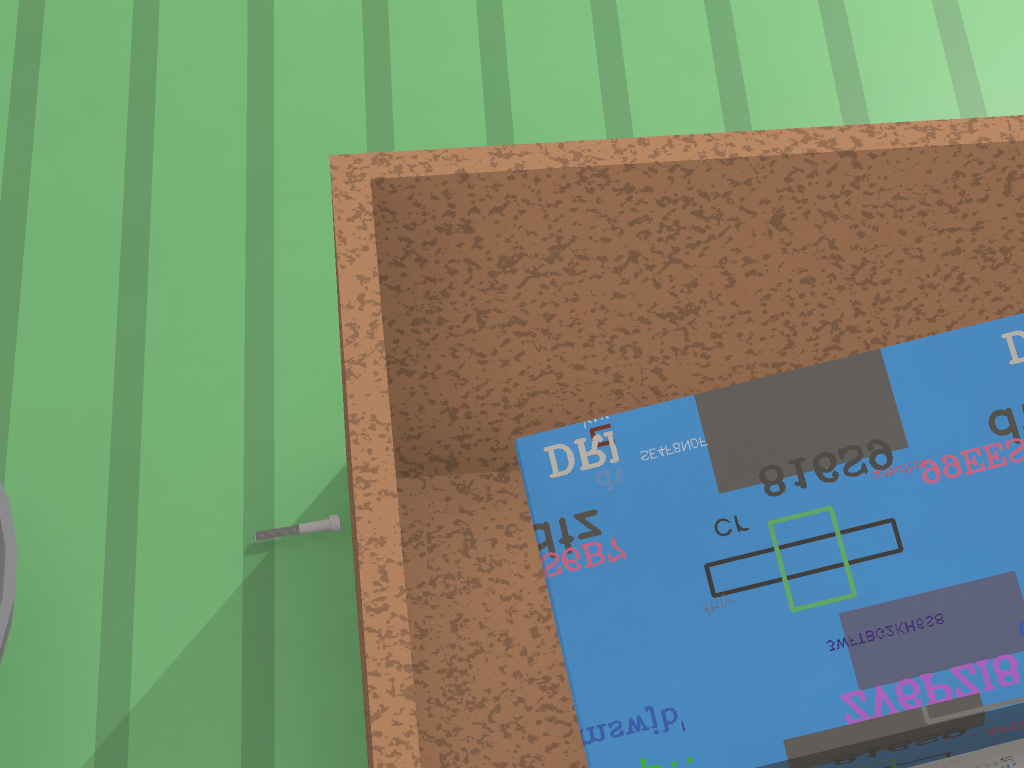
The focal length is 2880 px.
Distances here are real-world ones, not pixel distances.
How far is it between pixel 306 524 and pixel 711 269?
138 mm

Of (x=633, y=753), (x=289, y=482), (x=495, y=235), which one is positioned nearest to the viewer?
(x=633, y=753)

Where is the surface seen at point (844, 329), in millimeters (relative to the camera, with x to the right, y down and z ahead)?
(93, -15, 802)

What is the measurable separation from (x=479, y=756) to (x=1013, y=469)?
0.167 m

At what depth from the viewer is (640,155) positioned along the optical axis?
2.466ft

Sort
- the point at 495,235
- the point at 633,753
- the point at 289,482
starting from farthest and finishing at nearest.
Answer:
the point at 289,482
the point at 495,235
the point at 633,753

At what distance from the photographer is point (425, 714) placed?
0.772m

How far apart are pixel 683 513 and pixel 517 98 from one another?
28.6 centimetres

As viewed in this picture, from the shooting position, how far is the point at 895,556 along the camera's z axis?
0.685 metres

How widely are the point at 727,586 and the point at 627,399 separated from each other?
0.447 ft

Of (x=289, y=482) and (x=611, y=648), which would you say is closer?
(x=611, y=648)

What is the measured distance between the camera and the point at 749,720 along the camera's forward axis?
0.674 meters

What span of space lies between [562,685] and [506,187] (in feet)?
0.447

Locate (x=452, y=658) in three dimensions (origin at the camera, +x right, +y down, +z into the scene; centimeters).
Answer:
(-1.6, 7.5, 78.5)

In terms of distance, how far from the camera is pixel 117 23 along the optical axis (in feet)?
3.198

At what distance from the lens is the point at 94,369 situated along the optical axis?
864mm

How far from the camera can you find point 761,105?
0.947 m

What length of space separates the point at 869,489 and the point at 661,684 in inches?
2.72

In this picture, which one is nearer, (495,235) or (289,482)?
(495,235)

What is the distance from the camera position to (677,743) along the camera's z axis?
67.4 cm

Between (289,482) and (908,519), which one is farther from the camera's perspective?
(289,482)

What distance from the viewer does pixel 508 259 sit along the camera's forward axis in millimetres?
770

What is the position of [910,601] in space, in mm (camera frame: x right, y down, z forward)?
(94, 51, 680)
